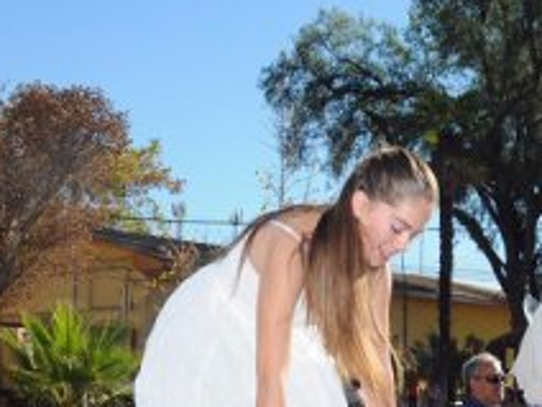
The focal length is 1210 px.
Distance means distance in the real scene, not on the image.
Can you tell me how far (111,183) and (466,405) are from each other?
17882 millimetres

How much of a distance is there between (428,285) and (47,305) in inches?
717

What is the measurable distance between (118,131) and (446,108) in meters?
12.3

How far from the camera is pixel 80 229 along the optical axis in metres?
23.4

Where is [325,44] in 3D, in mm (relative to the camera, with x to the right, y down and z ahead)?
(1620, -4610, 36171)

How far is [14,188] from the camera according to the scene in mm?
23187

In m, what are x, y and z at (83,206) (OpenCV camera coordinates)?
(-3.63, 0.06, 23.61)

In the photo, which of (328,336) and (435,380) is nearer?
(328,336)

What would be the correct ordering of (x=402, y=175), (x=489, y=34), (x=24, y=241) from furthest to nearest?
1. (x=489, y=34)
2. (x=24, y=241)
3. (x=402, y=175)

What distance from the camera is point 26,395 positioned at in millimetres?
17886

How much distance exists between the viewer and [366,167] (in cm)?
323

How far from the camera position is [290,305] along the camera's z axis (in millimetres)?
3162

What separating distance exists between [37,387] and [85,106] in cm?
751

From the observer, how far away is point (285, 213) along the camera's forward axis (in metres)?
3.37

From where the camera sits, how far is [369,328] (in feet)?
11.1

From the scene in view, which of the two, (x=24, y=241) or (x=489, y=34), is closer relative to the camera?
(x=24, y=241)

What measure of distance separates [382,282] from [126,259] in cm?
3611

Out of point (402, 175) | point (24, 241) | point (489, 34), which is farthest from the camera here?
point (489, 34)

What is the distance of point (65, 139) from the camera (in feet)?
76.5

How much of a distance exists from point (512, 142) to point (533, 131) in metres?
0.62

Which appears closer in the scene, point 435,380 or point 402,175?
point 402,175

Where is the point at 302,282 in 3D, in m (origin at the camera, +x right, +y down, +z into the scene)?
(0.09, 0.21, 3.24)

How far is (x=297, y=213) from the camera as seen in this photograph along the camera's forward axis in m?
3.36
